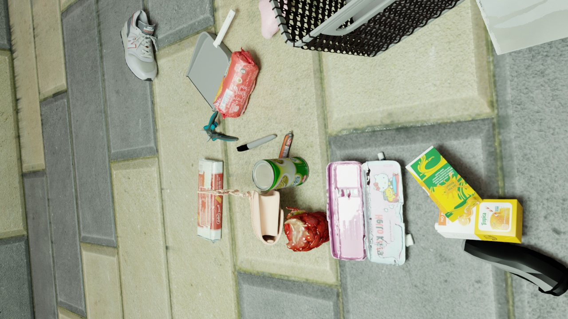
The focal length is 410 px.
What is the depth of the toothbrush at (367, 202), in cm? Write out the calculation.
Opposite edges: (366, 169), (368, 236)
True size across the line of sight: about 13.5 cm
Size in the image = sqrt((368 - 366)^2 + (236 - 169)^2) = 67 px
Depth = focal length * true size / size in the image = 410 * 13.5 / 67 = 82.6 cm
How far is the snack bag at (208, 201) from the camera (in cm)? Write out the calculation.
Opposite edges: (211, 159), (209, 240)
True size across the line of sight: about 22.6 cm
Size in the image = sqrt((211 - 209)^2 + (240 - 159)^2) = 81 px
Depth = focal length * true size / size in the image = 410 * 22.6 / 81 = 114.4 cm
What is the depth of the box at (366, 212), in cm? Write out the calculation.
Opposite edges: (373, 160), (374, 262)
True size across the line of sight: about 20.0 cm
Size in the image = sqrt((374 - 373)^2 + (262 - 160)^2) = 102 px
Depth = focal length * true size / size in the image = 410 * 20.0 / 102 = 80.4 cm
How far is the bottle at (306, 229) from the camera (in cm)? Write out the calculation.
Opposite edges: (284, 229), (328, 229)
True size across the line of sight: about 9.5 cm
Size in the image = 328 - 284 = 44 px
Depth = focal length * true size / size in the image = 410 * 9.5 / 44 = 88.5 cm
